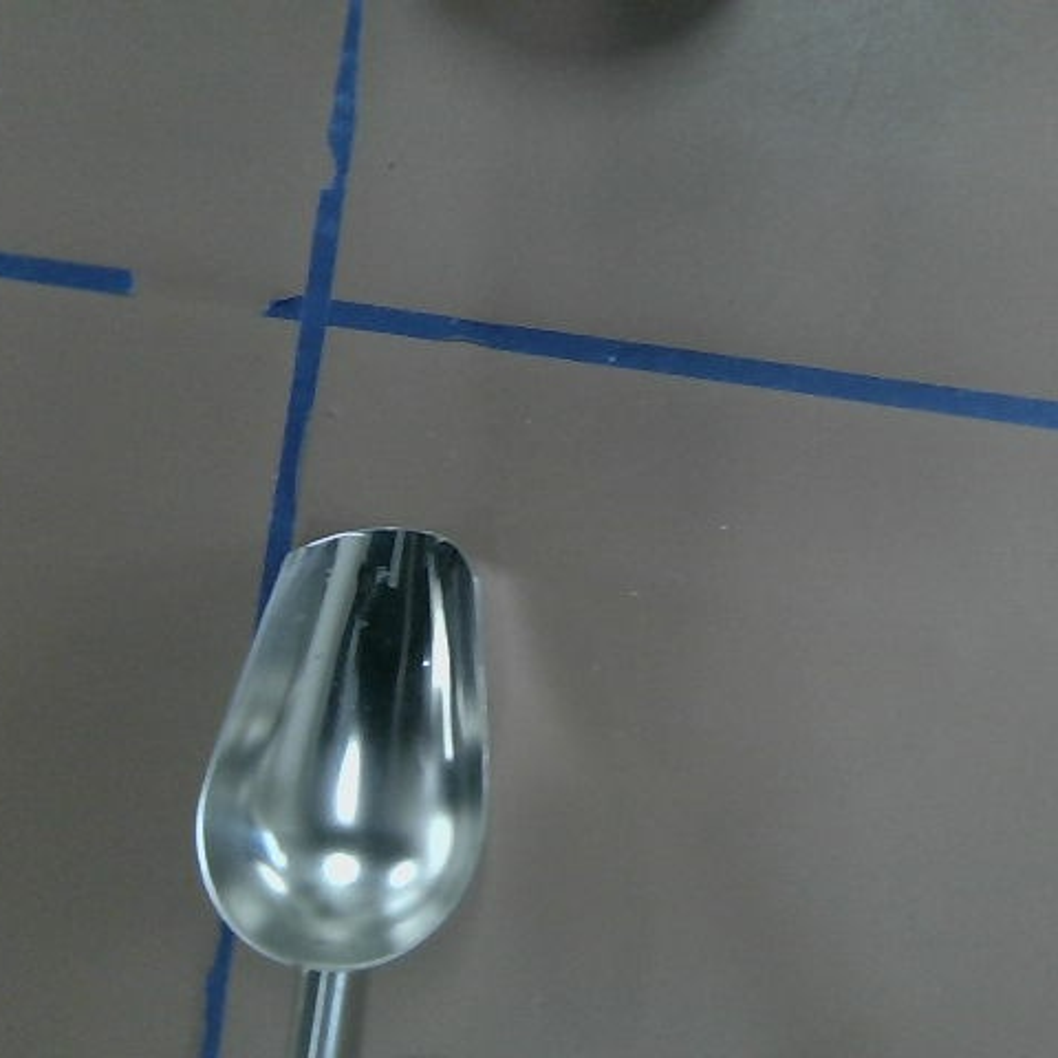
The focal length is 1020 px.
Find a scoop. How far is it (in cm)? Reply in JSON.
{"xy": [342, 810], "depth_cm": 35.0}
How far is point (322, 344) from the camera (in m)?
0.383
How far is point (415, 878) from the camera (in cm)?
35.5
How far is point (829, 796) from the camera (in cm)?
37.2
